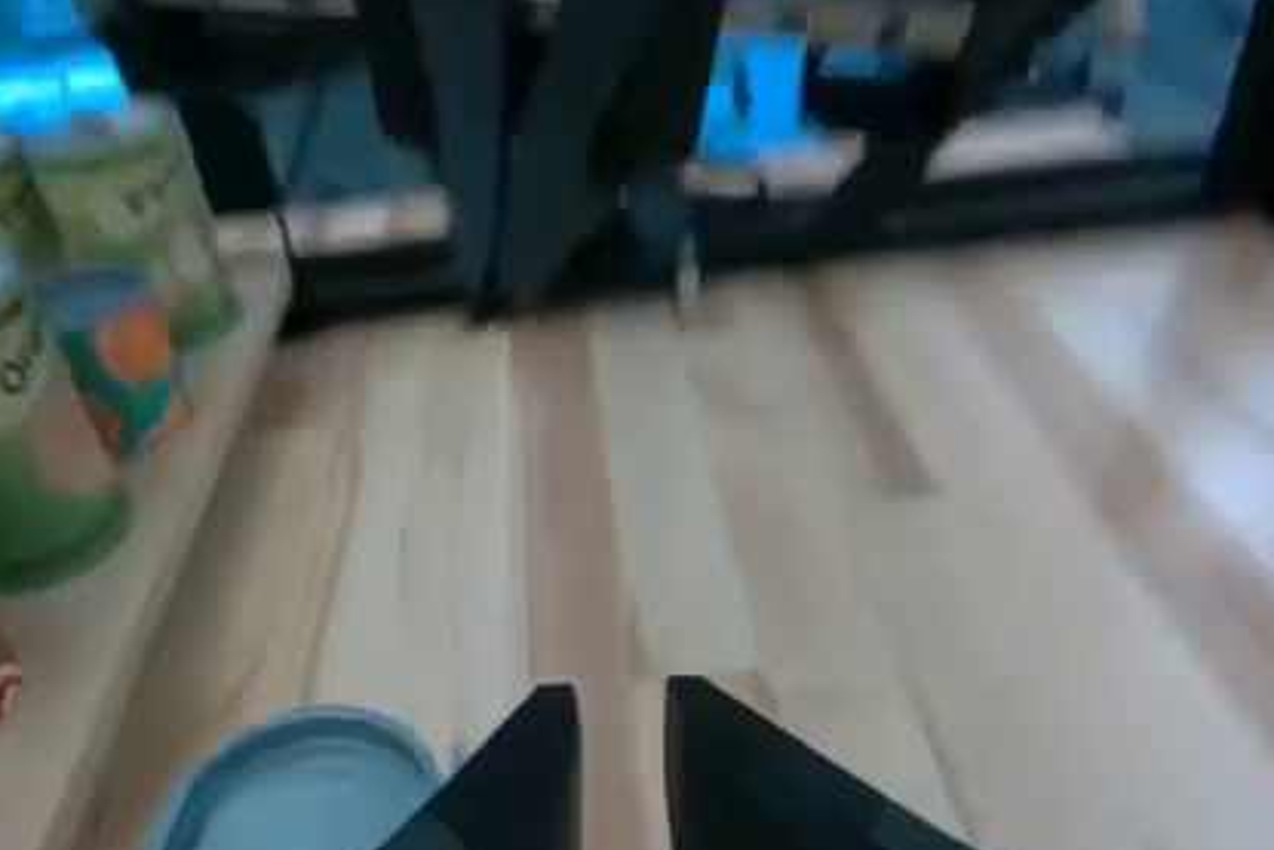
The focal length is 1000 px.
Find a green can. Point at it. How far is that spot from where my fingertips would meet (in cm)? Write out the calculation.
Where the fingertips would meet: pixel (614, 723), depth: about 11.0 cm
Green can: pixel (115, 161), depth: about 41.0 cm
Forward = object depth - fingertip depth = 41.0 - 11.0 = 30.0 cm
Right of the fingertips: about -17.9 cm
Down from the fingertips: about -18.0 cm
Distance = sqrt(forward^2 + right^2 + down^2) = sqrt(30.0^2 + (-17.9)^2 + (-18.0)^2) = 39.3 cm
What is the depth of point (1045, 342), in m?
0.473
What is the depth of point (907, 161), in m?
0.538
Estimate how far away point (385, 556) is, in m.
0.406
